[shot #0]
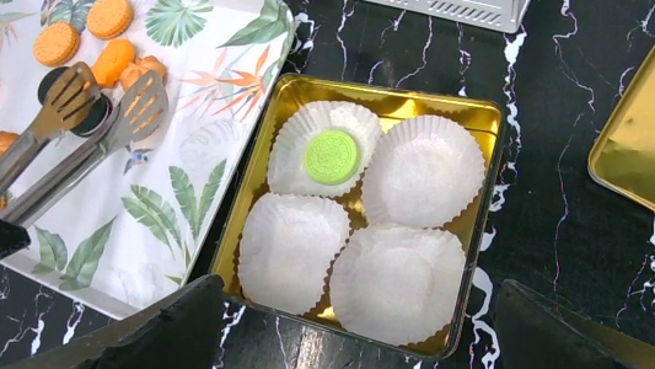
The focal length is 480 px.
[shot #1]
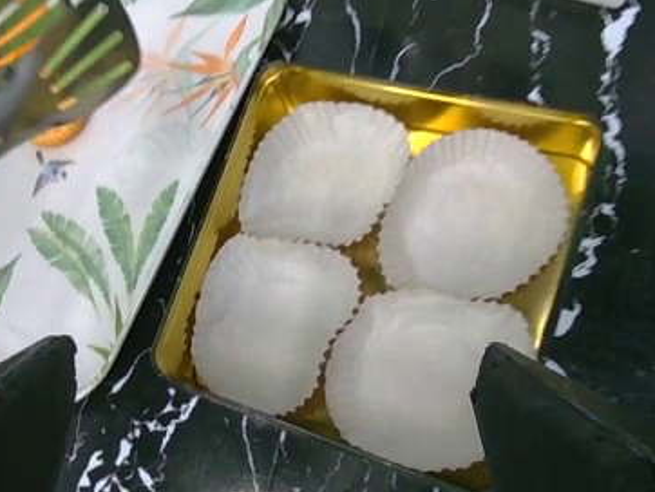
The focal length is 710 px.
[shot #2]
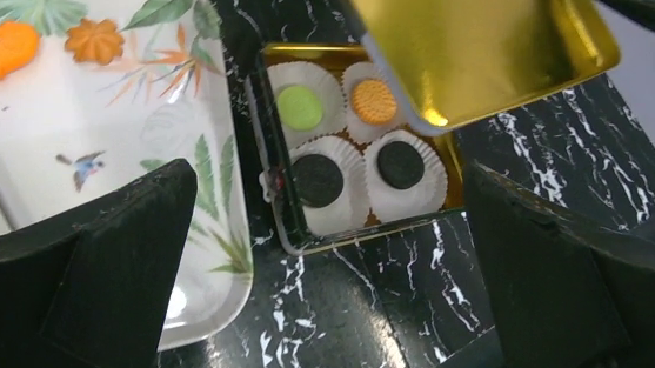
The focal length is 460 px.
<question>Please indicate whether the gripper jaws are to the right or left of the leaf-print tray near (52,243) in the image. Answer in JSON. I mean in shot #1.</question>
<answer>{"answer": "right"}</answer>
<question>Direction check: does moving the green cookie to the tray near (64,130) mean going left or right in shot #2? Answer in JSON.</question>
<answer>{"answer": "left"}</answer>
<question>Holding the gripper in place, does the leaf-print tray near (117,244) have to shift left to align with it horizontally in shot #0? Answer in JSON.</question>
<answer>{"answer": false}</answer>
